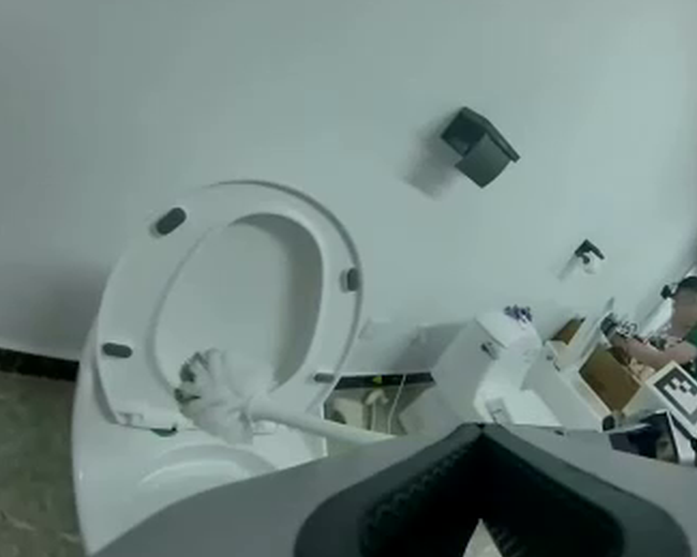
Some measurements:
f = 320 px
- Between the spot at x=466, y=307 and the spot at x=423, y=414, how far is it? In centimeters, please. A rough figure will do.
- 51 cm or so.
- how about the spot at x=258, y=298, is it farther than 21 cm from the camera
- Yes
- Depth reading at the spot at x=569, y=174? In centimeters, please. A rough figure will do.
- It's roughly 98 cm from the lens.
- I need to know: is the spot at x=537, y=206 nearer the camera than the spot at x=423, y=414 is?
- Yes
- Are the camera and the spot at x=526, y=453 separated by more than 20 cm?
- No
- camera to the spot at x=577, y=399 distance pls
In centimeters, please. A rough figure will do.
- The camera is 140 cm from the spot at x=577, y=399.
- For the log: distance between the spot at x=569, y=174 and the spot at x=537, y=206? In centimeters, please. A rough figure will do.
- It's about 18 cm.
